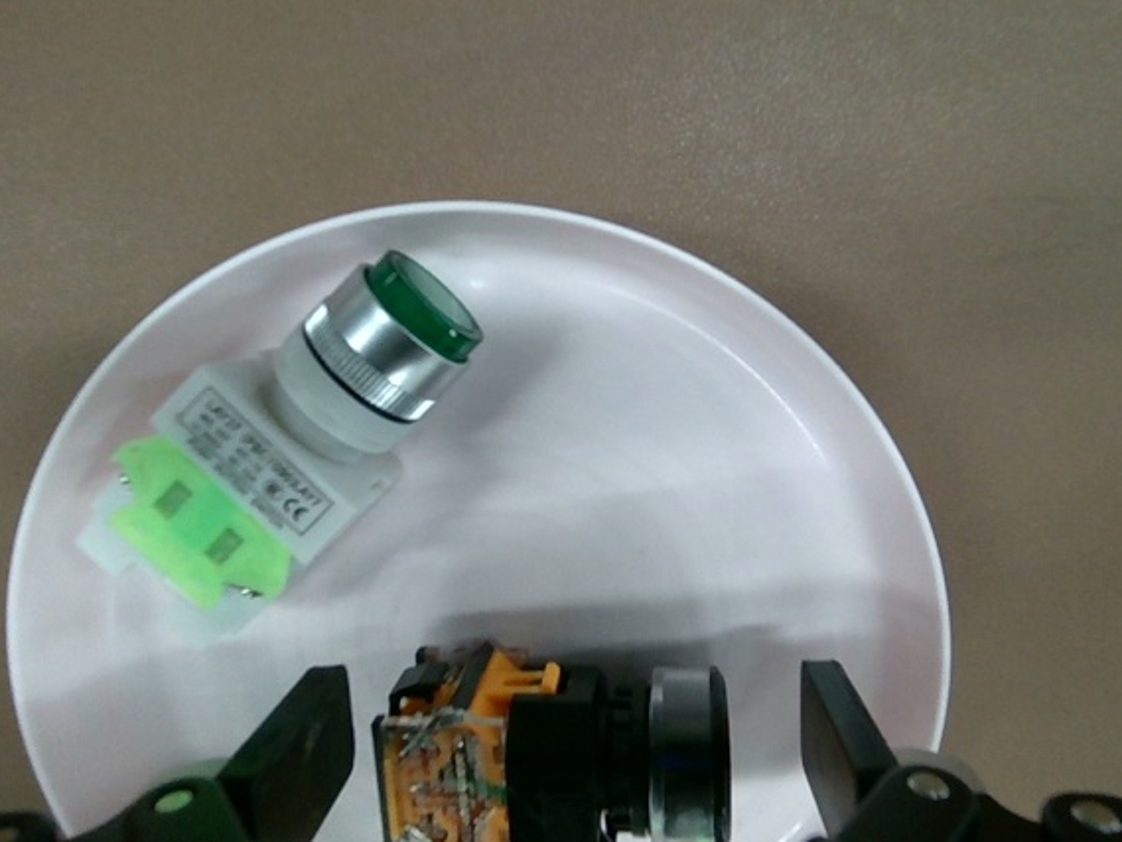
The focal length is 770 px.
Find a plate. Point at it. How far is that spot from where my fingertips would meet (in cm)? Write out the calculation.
Where the fingertips would meet: at (575, 677), depth ≈ 16.4 cm
Plate: at (649, 484), depth ≈ 16.0 cm
Forward = object depth - fingertip depth = 16.0 - 16.4 = -0.4 cm
Right of the fingertips ≈ 1.6 cm
Down from the fingertips ≈ -4.2 cm
Straight-line distance = sqrt(forward^2 + right^2 + down^2) = sqrt((-0.4)^2 + 1.6^2 + (-4.2)^2) = 4.5 cm
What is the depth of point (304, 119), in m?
0.150
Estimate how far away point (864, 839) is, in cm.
9.0
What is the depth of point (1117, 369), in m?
0.159
